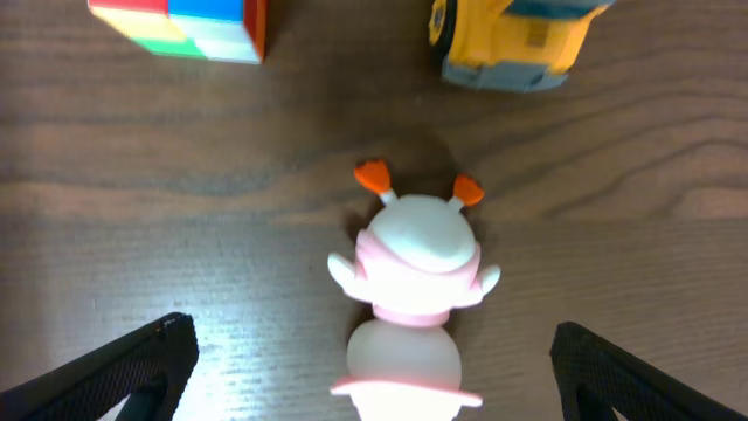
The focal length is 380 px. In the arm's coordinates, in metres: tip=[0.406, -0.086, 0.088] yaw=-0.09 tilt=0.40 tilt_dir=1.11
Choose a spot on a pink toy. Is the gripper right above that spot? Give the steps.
Pink toy: pixel (415, 263)
Spot straight below the gripper: (347, 280)
Offset right in the picture ≈ 0.026 m
Offset up in the picture ≈ 0.010 m
Picture right, in the arm's axes = (cos(yaw), sin(yaw)) = (cos(-0.09), sin(-0.09)) = (0.996, -0.090)
Picture up, in the arm's axes = (-sin(yaw), cos(yaw)) = (0.090, 0.996)
Move = offset right * picture right + offset up * picture up = 0.026 * (0.996, -0.090) + 0.010 * (0.090, 0.996) = (0.027, 0.008) m
Goal = tip + move = (0.406, -0.086) + (0.027, 0.008) = (0.433, -0.078) m
Length of the move = sqrt(0.027^2 + 0.008^2) = 0.028 m
Lined up (within 0.02 m)? 0.028 >= 0.02, so no
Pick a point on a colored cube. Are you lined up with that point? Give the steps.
Colored cube: pixel (188, 25)
Spot straight below the gripper: (347, 280)
Offset right in the picture ≈ -0.057 m
Offset up in the picture ≈ 0.097 m
Picture right, in the arm's axes = (cos(yaw), sin(yaw)) = (cos(-0.09), sin(-0.09)) = (0.996, -0.090)
Picture up, in the arm's axes = (-sin(yaw), cos(yaw)) = (0.090, 0.996)
Move = offset right * picture right + offset up * picture up = -0.057 * (0.996, -0.090) + 0.097 * (0.090, 0.996) = (-0.048, 0.102) m
Goal = tip + move = (0.406, -0.086) + (-0.048, 0.102) = (0.358, 0.016) m
Length of the move = sqrt((-0.048)^2 + 0.102^2) = 0.113 m
Lined up (within 0.02 m)? 0.113 >= 0.02, so no
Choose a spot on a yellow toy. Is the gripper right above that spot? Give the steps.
Yellow toy: pixel (514, 41)
Spot straight below the gripper: (347, 280)
Offset right in the picture ≈ 0.065 m
Offset up in the picture ≈ 0.097 m
Picture right, in the arm's axes = (cos(yaw), sin(yaw)) = (cos(-0.09), sin(-0.09)) = (0.996, -0.090)
Picture up, in the arm's axes = (-sin(yaw), cos(yaw)) = (0.090, 0.996)
Move = offset right * picture right + offset up * picture up = 0.065 * (0.996, -0.090) + 0.097 * (0.090, 0.996) = (0.073, 0.091) m
Goal = tip + move = (0.406, -0.086) + (0.073, 0.091) = (0.479, 0.005) m
Length of the move = sqrt(0.073^2 + 0.091^2) = 0.117 m
Lined up (within 0.02 m)? 0.117 >= 0.02, so no
